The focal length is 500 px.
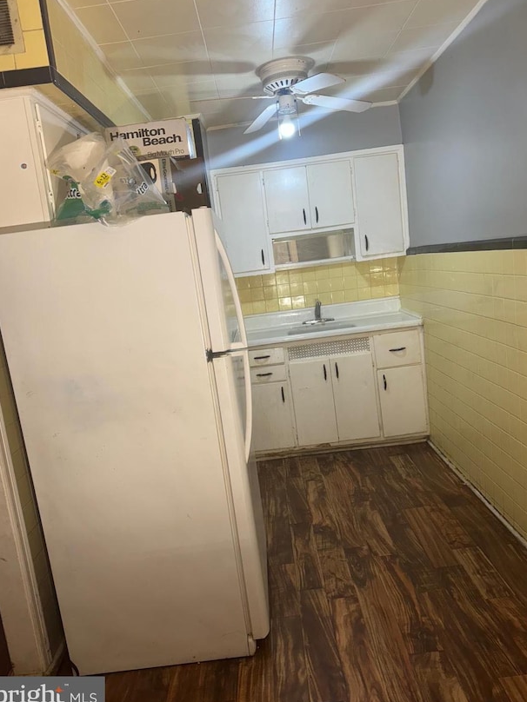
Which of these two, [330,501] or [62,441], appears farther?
[330,501]

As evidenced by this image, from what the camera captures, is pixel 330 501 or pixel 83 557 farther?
pixel 330 501

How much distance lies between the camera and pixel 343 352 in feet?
11.8

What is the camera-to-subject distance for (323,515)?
2855mm

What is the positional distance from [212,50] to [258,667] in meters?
2.76

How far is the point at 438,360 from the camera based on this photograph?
330 cm

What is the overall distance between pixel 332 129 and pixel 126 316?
8.85 ft

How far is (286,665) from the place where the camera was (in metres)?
1.84

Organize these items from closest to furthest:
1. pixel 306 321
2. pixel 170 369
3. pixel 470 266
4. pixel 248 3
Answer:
pixel 170 369 → pixel 248 3 → pixel 470 266 → pixel 306 321

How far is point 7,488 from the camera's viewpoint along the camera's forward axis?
1.81m

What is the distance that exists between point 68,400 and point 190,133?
1.32m

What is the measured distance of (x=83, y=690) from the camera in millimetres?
1756

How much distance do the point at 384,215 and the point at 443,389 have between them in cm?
137

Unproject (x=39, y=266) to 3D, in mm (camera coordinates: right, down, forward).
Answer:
(-765, -290, 1702)

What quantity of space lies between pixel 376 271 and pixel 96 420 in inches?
113

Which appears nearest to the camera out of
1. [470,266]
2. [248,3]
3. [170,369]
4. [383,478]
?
[170,369]

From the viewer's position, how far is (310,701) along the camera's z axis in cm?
169

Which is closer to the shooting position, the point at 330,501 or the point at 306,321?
the point at 330,501

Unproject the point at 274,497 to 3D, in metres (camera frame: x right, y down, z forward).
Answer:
(0.07, 0.92, 3.14)

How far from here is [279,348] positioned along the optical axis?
11.7 ft

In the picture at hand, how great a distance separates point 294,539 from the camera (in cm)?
265

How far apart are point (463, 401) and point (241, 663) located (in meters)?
1.87

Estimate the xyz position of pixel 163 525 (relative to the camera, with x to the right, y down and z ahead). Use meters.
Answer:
(-0.36, 0.64, 1.84)
